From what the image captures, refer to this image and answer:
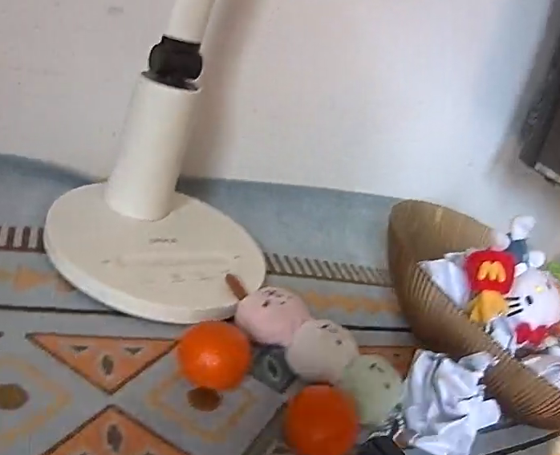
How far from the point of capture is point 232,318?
31.2 cm

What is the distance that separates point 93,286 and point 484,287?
0.262m

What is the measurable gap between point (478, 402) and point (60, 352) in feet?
0.810

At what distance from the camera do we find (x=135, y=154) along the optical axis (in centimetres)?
32.6

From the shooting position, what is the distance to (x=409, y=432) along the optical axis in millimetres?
265

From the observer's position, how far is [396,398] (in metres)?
0.270

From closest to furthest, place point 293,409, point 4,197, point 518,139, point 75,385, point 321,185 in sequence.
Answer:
point 75,385 < point 293,409 < point 4,197 < point 321,185 < point 518,139

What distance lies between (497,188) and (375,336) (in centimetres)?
36.0

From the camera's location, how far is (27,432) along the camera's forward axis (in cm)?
18.0

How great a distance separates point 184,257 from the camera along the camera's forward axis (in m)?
0.325

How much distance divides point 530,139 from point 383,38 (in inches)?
7.07

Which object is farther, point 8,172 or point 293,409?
point 8,172

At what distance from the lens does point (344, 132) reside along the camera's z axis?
0.483 metres

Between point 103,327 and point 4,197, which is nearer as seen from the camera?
point 103,327

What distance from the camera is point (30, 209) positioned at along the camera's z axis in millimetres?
331

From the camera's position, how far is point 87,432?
0.195 meters

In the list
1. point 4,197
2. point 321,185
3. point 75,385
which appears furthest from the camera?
point 321,185

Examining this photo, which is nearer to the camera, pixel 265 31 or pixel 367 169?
pixel 265 31

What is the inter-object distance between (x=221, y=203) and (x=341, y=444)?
0.881 ft

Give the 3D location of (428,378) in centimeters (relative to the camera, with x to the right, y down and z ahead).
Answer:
(9.3, 8.6, 28.0)

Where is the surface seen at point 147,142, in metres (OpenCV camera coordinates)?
(-0.087, -0.059, 0.322)

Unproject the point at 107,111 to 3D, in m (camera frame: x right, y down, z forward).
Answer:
(-0.136, -0.097, 0.377)

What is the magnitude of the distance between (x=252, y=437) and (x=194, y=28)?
0.252 m
